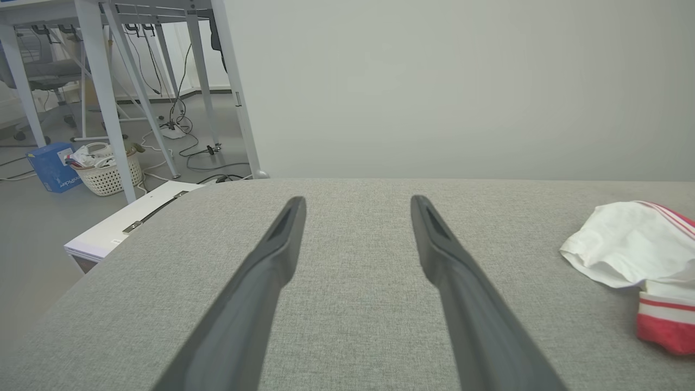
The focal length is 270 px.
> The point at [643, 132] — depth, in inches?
21.6
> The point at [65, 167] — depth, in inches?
45.2
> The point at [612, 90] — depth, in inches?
20.3
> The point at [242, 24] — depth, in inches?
21.4
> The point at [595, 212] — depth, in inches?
11.2
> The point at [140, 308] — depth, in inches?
9.4
